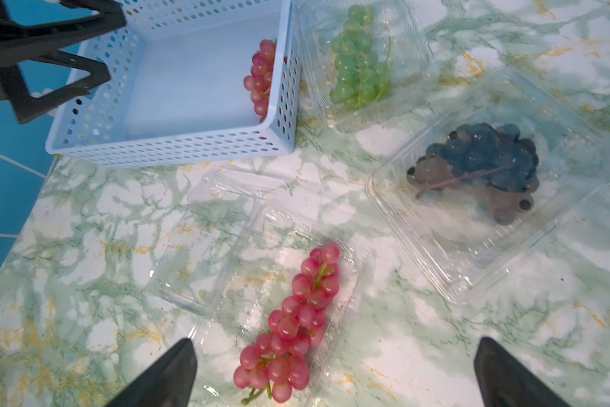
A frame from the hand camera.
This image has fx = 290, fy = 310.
how much do we translate the arm in the plane normal to the approach direction to target the container at <355, 10>
No need to be exact.
Translate 33 mm right and 118 mm up.
How far must the jaws travel forward to reach the level of the container at <355, 10>? No need to be exact.
The container at <355, 10>: 366 mm.
